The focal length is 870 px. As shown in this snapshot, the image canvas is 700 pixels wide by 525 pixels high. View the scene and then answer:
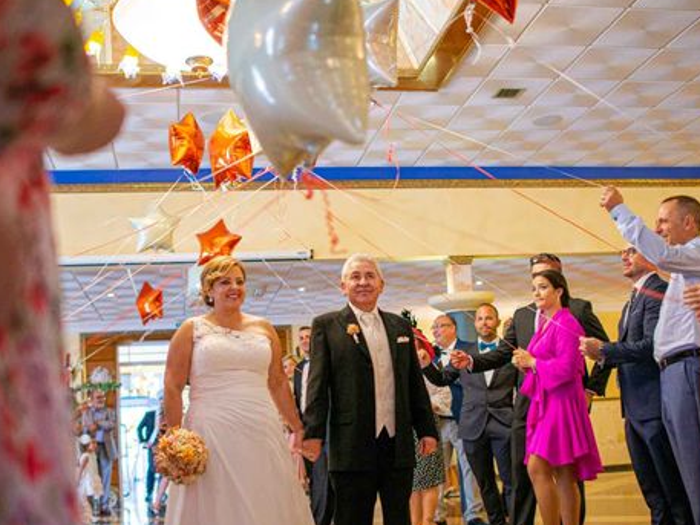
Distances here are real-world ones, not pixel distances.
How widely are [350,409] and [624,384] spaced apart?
4.33ft

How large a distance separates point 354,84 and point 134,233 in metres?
7.10

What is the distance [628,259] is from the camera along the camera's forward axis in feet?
12.9

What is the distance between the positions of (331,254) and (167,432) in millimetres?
6522

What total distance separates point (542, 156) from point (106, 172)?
15.5 feet

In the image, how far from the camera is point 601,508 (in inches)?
285

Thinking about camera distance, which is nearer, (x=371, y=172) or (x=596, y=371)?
(x=596, y=371)

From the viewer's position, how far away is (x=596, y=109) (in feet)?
27.2

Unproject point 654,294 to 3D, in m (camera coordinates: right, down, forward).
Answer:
(1.35, 0.14, 3.85)

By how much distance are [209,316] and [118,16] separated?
203 cm

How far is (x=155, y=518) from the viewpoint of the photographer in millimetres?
9127

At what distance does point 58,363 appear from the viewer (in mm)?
691

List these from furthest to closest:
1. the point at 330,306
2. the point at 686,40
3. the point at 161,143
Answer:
the point at 330,306 > the point at 161,143 > the point at 686,40

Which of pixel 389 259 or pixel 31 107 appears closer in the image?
pixel 31 107

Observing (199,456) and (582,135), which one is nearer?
(199,456)

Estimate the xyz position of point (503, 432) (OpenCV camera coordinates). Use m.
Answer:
(0.99, 1.10, 5.56)

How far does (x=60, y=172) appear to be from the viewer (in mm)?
9271

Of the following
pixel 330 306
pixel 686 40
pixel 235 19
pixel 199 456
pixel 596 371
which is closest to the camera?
pixel 235 19

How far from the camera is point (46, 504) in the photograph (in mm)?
583

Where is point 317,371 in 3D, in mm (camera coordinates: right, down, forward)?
(-131, 444, 3537)

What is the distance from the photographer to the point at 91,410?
11.0 m

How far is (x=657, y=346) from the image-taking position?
3436 millimetres

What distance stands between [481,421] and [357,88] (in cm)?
450
